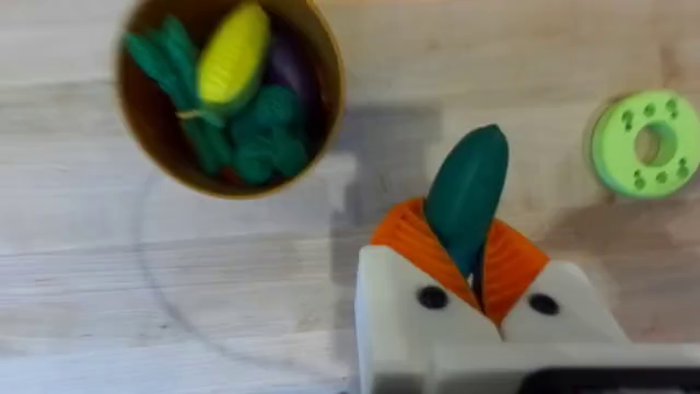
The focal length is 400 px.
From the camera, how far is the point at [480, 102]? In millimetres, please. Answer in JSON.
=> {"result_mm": 346}
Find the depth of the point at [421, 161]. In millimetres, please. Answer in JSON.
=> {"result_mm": 350}
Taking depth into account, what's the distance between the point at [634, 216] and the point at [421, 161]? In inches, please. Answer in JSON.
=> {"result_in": 8.0}
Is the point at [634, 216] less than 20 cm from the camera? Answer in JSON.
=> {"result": false}
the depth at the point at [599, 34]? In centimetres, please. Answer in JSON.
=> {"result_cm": 34.4}
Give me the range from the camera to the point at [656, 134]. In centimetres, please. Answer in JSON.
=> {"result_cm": 35.0}
